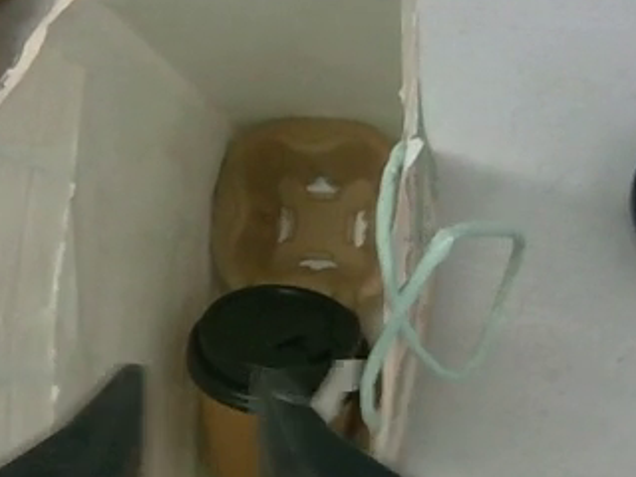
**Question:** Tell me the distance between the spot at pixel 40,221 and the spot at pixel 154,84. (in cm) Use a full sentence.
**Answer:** A straight line from the spot at pixel 40,221 to the spot at pixel 154,84 would be 8.8 cm long.

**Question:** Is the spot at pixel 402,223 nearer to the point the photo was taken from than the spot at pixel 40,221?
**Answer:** yes

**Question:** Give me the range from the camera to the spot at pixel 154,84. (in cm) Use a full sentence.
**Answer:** The distance from the camera to the spot at pixel 154,84 is 32.5 cm.

